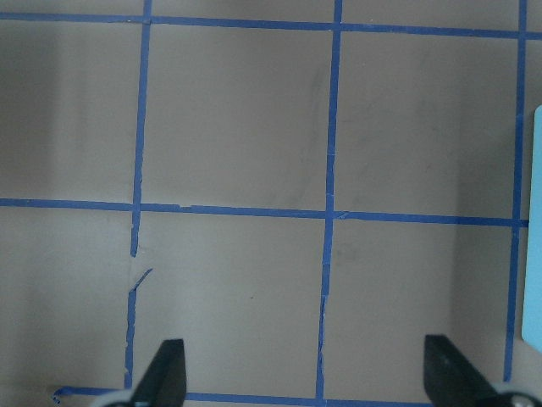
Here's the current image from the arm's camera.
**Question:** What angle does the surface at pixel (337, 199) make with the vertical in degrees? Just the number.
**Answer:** 90

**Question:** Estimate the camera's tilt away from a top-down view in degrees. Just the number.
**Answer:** 1

